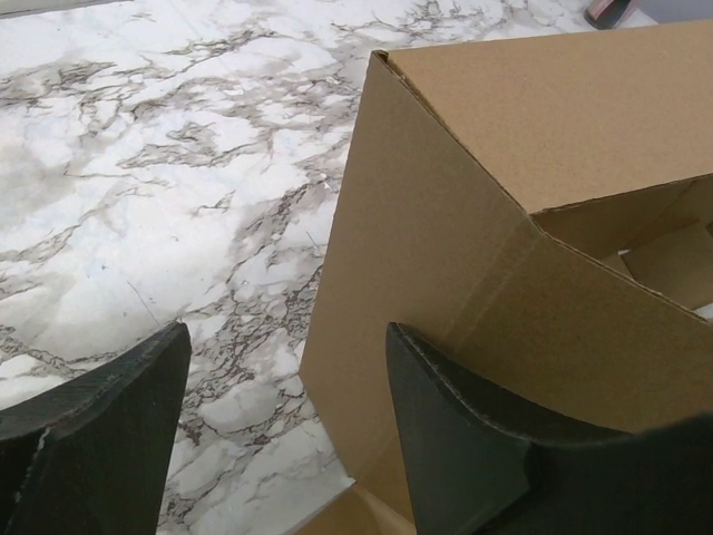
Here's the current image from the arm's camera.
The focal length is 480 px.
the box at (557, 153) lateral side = Right
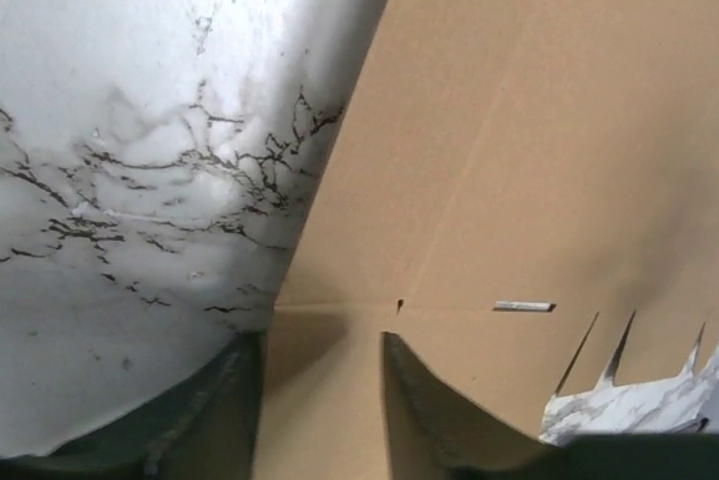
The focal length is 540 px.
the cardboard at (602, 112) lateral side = Right
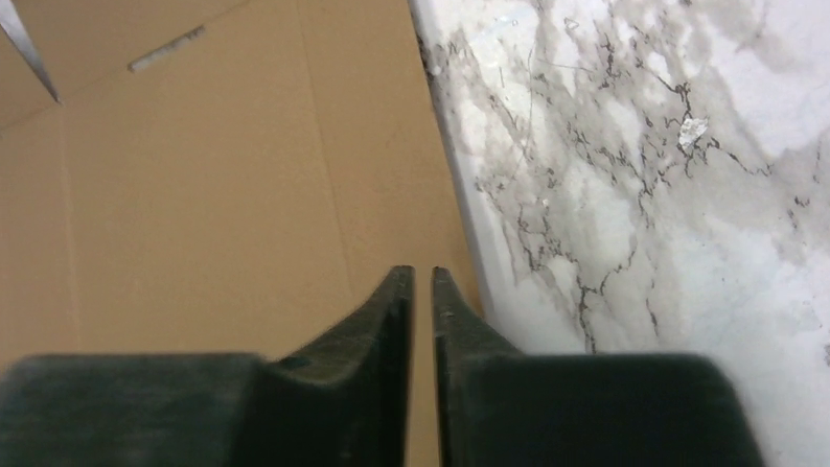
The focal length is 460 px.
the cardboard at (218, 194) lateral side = Left
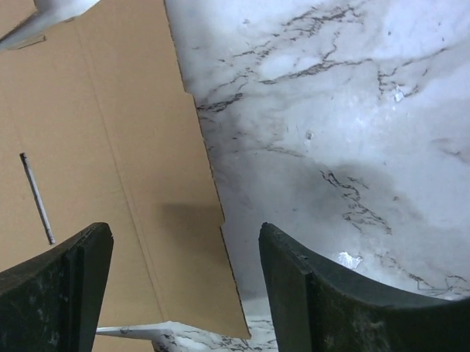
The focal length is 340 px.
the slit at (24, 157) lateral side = Left
